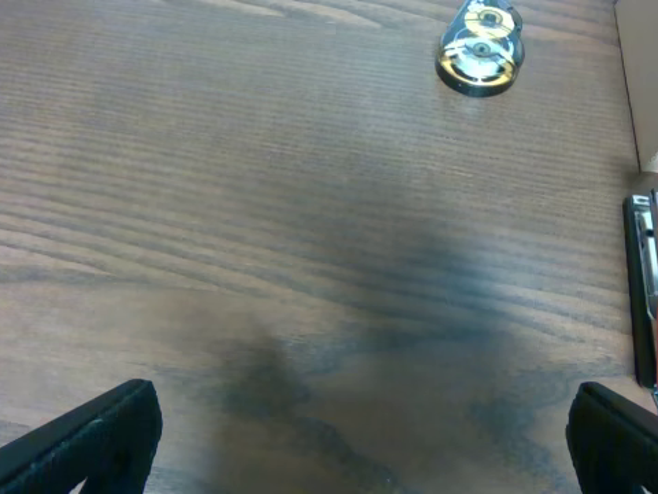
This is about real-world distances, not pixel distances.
Query: Any idea how far point column 602, row 335 is from point column 272, row 83?
Result: 0.205 meters
Query: How much distance lies between point column 13, row 30 and point column 603, row 461, point to point?
Result: 0.352 meters
Query: For my depth test, please say which of point column 272, row 83 and point column 554, row 249 is the farther object.
Result: point column 272, row 83
Query: Is it the case that point column 125, row 445 lies farther from the camera than point column 602, row 335?
Result: no
